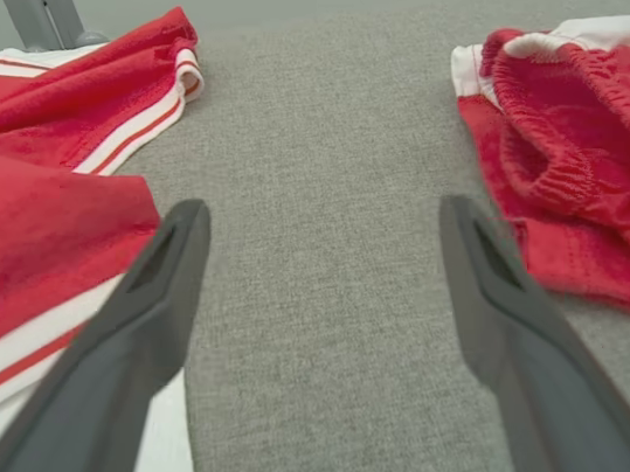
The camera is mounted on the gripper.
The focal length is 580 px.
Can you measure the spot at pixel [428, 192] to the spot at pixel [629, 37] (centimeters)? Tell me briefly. About 9.6 cm apart.
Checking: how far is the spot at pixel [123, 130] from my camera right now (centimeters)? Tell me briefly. It's about 26.9 cm away.
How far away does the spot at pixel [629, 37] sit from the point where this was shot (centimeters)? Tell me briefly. I'd estimate 21.3 cm.
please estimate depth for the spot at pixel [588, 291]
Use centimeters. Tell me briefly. Close to 18.1 cm.
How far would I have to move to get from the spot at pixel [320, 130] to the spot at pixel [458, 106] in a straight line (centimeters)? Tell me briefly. Close to 6.8 cm.
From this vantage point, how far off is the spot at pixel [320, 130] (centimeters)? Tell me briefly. 26.6 cm, roughly.
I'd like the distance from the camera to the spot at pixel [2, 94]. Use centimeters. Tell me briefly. It's about 27.5 cm away.
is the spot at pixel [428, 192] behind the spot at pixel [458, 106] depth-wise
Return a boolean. false
